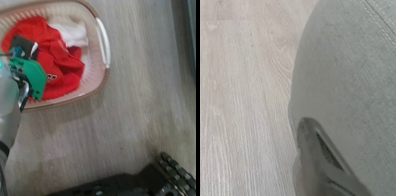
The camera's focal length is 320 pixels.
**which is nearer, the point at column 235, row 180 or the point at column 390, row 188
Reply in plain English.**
The point at column 390, row 188 is nearer.

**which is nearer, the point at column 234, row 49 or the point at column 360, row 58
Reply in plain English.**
The point at column 360, row 58 is nearer.

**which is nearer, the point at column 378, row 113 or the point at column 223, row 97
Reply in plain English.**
The point at column 378, row 113 is nearer.

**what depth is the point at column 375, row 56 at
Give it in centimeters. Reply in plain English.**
I'd say 27.4 cm.

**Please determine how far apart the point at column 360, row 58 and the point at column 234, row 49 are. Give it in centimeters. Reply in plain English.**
Around 57.3 cm.

